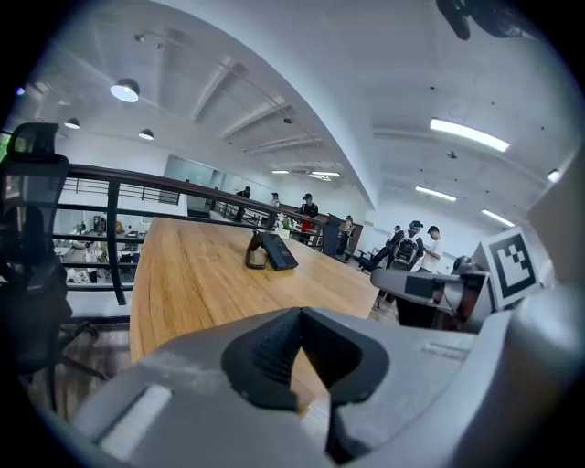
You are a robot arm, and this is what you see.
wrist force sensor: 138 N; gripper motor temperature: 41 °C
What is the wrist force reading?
The wrist force sensor reads 138 N.
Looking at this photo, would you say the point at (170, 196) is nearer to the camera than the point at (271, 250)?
no
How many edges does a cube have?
Twelve edges
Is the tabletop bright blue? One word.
No
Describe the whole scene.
A gripper points toward a wooden table with a couple of small dark objects on it, in a bright, high-ceilinged room. A dark railing runs beside the table, with a mesh-backed chair on the left. Several people are standing in the background.
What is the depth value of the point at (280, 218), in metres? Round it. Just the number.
1.0
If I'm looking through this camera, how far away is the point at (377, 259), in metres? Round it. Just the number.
2.9
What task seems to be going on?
The gripper seems to be getting ready to handle the small dark objects on the wooden table.
